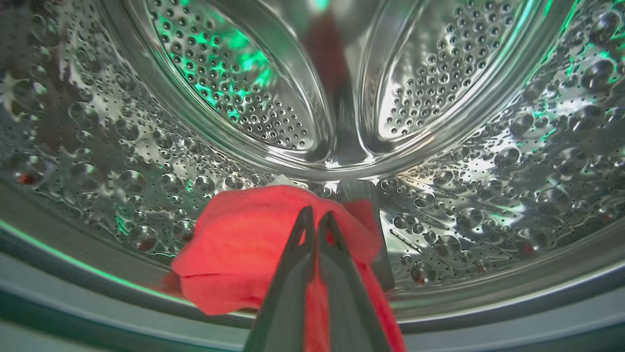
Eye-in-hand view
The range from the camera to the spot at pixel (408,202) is 30 cm.
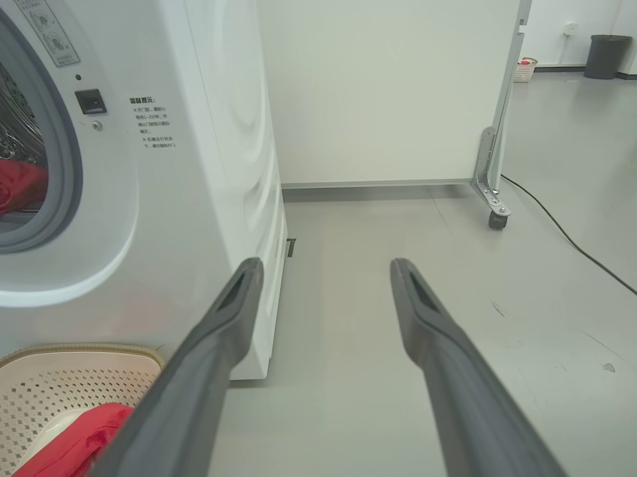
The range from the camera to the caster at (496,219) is 86 cm.
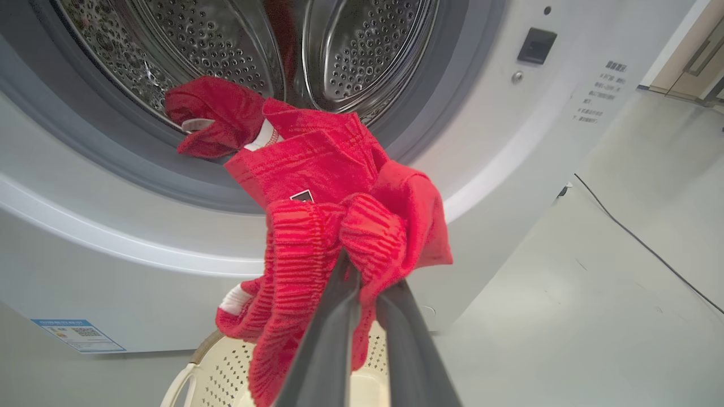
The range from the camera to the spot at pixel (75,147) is 18 cm.
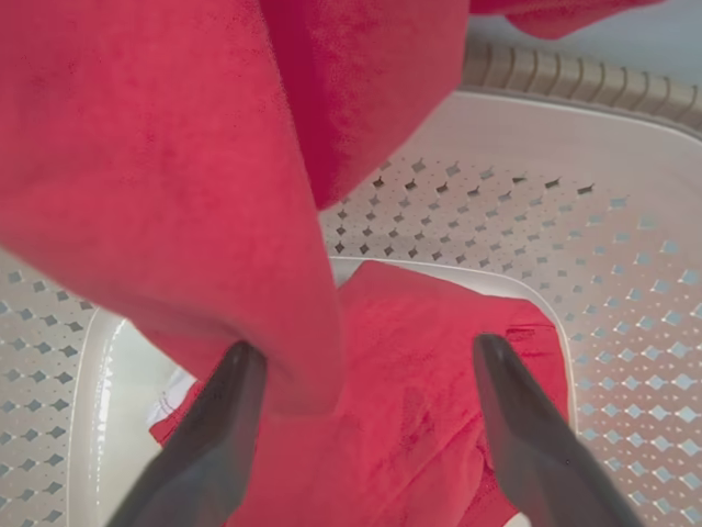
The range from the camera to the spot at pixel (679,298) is 16 cm.
